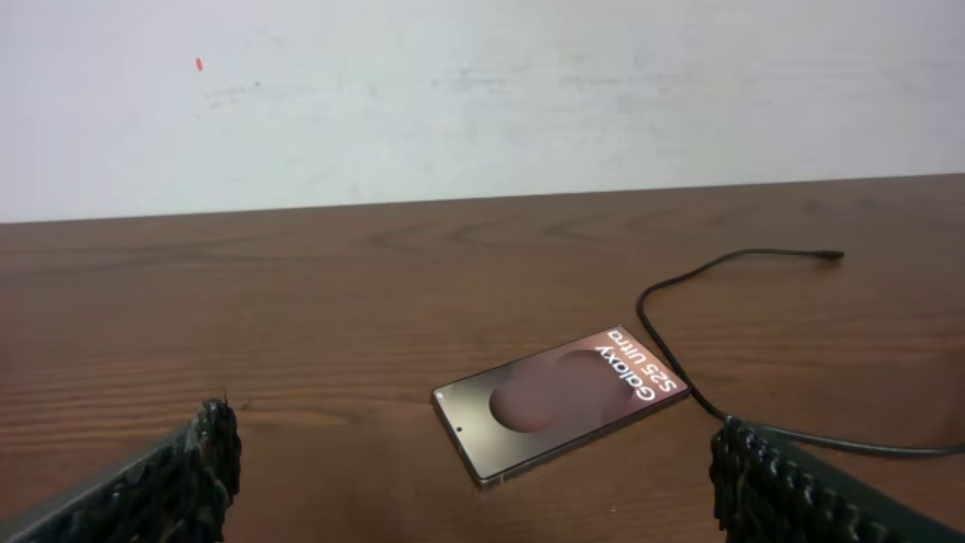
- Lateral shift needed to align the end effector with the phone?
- right: 42 mm
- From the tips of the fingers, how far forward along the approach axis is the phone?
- roughly 177 mm
